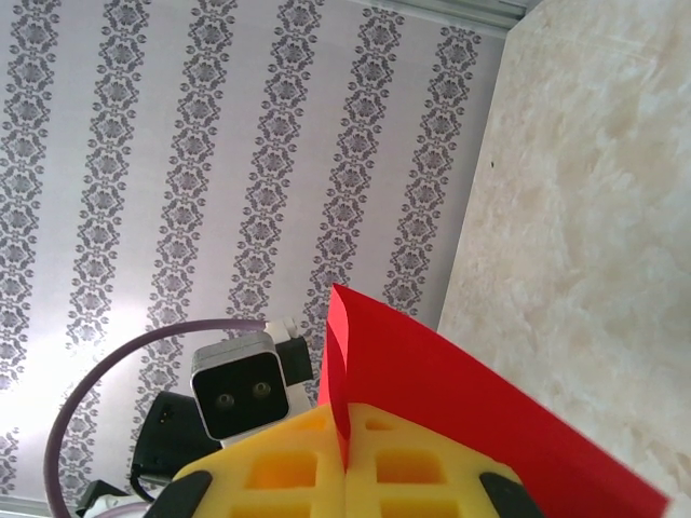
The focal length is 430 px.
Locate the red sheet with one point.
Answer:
(465, 394)

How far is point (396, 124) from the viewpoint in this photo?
70.7cm

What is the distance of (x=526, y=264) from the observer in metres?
0.46

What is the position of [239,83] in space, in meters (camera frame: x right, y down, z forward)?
(-0.176, -0.297, 0.696)

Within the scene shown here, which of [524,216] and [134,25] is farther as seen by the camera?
[134,25]

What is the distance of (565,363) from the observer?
0.36 metres

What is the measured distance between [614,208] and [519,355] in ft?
0.57

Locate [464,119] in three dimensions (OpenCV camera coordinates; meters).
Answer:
(0.198, -0.241, 0.705)

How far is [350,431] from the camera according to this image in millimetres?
75

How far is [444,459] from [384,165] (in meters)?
0.68

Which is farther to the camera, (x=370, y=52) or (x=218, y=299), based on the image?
(x=218, y=299)

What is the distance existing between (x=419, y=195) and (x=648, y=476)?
1.742 feet

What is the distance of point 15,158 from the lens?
0.70 metres

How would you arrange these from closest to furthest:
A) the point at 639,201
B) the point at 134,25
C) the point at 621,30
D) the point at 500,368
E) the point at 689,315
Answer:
1. the point at 689,315
2. the point at 639,201
3. the point at 621,30
4. the point at 500,368
5. the point at 134,25

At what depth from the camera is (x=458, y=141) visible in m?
0.71

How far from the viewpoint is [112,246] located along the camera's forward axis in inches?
28.87

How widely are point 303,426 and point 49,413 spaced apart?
0.92m

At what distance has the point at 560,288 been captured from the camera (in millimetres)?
387
